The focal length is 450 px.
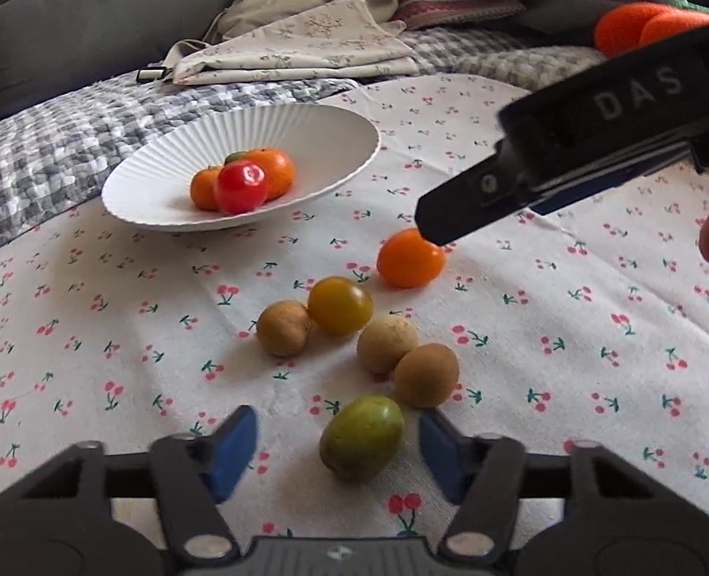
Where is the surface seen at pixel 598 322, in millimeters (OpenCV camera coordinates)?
(129, 17, 210)

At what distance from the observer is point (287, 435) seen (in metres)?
0.17

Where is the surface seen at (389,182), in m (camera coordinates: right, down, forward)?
(0.028, -0.083, 0.342)

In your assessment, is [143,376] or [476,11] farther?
[476,11]

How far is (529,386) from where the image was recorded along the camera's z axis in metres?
0.18

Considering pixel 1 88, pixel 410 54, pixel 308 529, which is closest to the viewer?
pixel 308 529

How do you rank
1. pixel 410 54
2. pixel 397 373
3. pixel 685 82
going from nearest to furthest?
pixel 685 82 < pixel 397 373 < pixel 410 54

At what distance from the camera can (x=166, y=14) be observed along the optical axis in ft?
2.32

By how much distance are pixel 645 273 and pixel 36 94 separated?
3.165ft

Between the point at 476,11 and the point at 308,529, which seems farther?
the point at 476,11

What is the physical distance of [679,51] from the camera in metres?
0.07

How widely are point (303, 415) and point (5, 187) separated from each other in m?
0.38

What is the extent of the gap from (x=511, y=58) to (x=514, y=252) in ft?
1.19

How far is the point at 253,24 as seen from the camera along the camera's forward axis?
641mm

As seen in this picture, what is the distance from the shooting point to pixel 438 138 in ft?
1.31

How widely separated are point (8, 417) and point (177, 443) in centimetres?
18.2

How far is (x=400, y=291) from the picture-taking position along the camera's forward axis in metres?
0.24

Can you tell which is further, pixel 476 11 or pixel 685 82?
pixel 476 11

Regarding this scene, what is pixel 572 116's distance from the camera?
3.43 inches

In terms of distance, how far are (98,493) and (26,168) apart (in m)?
0.42

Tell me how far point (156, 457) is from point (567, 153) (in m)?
0.11

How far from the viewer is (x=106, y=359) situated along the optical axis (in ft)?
0.71

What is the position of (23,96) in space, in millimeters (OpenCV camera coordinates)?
(-636, -385, 629)
